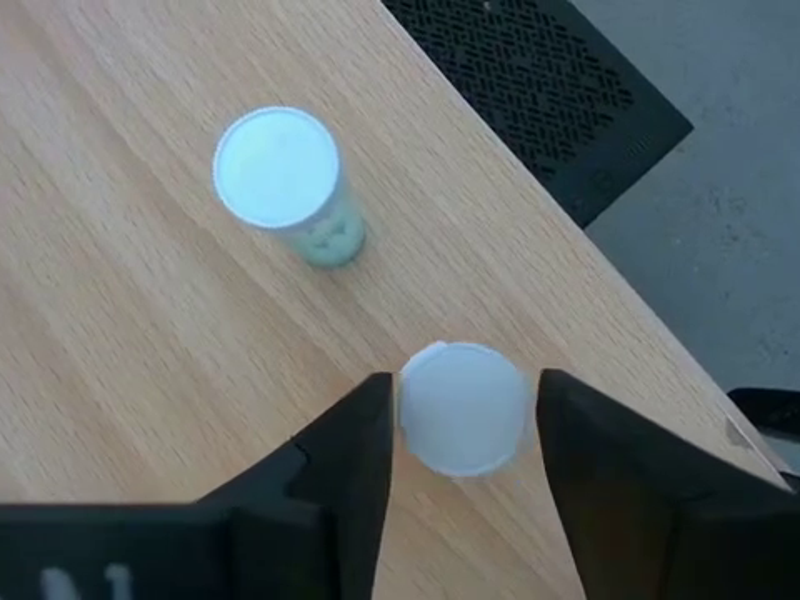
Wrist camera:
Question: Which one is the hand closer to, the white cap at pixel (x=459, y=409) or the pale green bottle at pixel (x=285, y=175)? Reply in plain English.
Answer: The white cap is nearest.

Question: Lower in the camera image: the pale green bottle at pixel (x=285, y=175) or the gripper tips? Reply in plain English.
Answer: The gripper tips are lower in the camera image.

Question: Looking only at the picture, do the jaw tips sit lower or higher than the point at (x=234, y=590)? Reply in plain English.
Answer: The jaw tips are higher in the picture.

